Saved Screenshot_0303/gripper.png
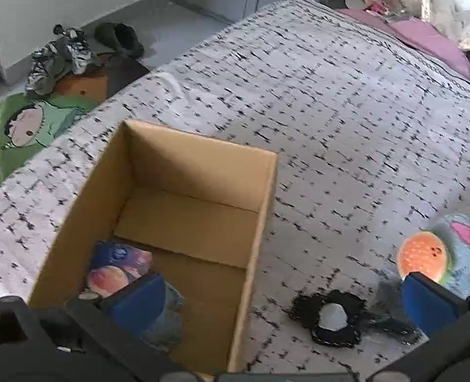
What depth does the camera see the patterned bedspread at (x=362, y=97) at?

about 54.1 centimeters

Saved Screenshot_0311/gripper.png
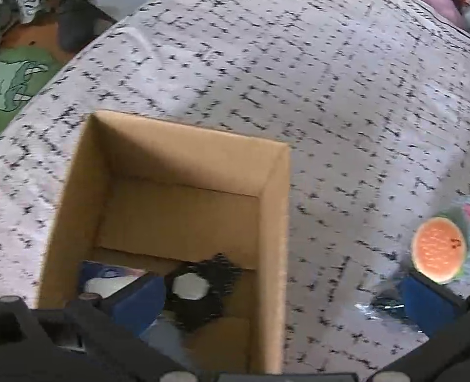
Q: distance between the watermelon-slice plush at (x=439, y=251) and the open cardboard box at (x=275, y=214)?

about 14.7 centimeters

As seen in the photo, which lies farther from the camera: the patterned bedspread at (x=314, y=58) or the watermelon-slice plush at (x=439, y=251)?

the patterned bedspread

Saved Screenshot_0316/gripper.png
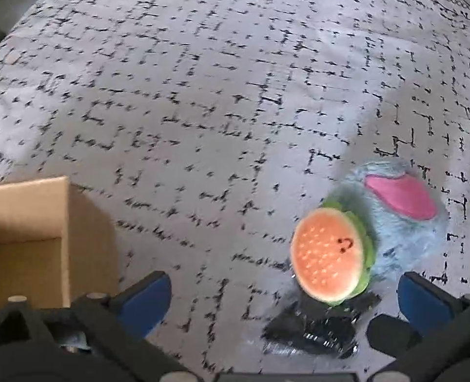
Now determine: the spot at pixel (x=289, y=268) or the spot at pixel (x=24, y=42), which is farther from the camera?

the spot at pixel (x=24, y=42)

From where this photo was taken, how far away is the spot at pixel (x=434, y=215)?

about 21.6 centimeters

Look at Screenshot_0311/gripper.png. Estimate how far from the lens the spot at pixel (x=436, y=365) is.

about 5.9 centimeters

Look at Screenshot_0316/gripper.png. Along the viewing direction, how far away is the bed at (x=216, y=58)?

about 37.1 centimeters

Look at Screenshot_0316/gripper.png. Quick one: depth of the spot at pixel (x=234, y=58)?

about 37.2 centimeters

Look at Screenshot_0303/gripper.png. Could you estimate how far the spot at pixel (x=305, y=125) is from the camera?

about 48.4 centimeters

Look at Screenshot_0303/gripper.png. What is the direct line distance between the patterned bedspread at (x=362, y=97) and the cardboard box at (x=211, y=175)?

about 32.3 centimeters

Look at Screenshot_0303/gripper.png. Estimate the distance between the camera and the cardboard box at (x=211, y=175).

about 35.2 centimeters

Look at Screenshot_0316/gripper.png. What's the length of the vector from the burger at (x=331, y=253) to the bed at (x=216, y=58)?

about 25.6 centimeters

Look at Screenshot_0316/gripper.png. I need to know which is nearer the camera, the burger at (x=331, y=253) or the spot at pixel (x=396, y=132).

the burger at (x=331, y=253)

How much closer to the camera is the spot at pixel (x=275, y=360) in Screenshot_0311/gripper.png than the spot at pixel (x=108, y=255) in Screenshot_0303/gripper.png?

12.0 centimeters

